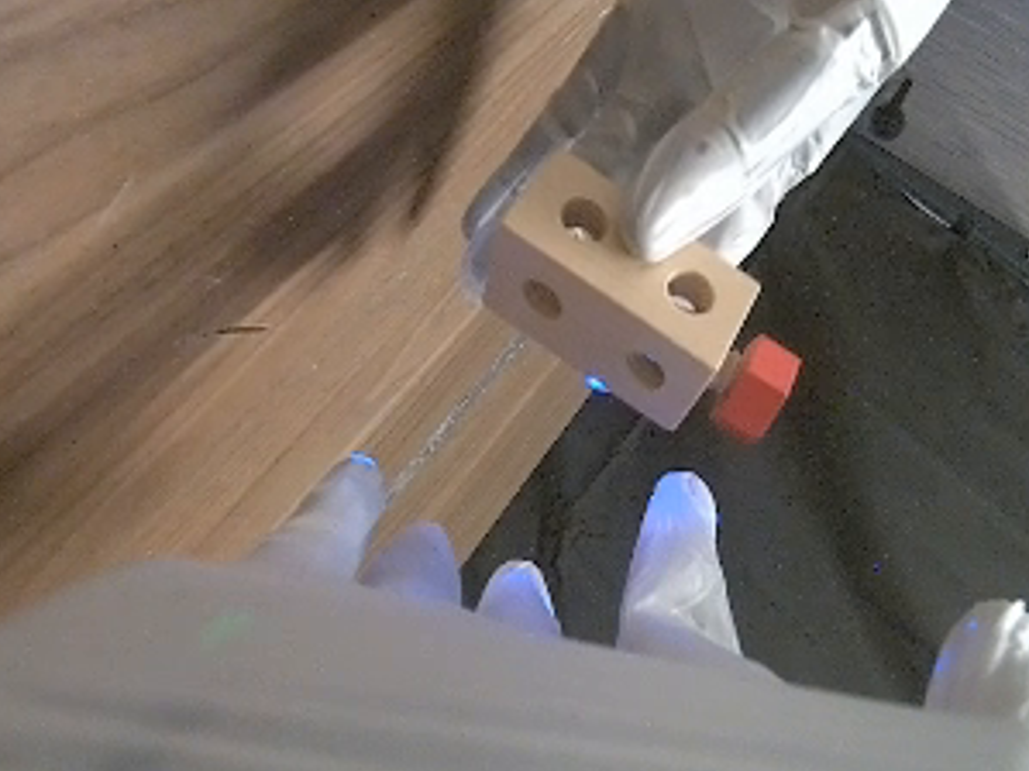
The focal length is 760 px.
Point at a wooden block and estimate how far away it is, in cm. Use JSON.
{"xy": [621, 287], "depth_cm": 20.2}
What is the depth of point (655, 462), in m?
0.805
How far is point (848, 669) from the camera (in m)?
0.752
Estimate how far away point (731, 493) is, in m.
0.812
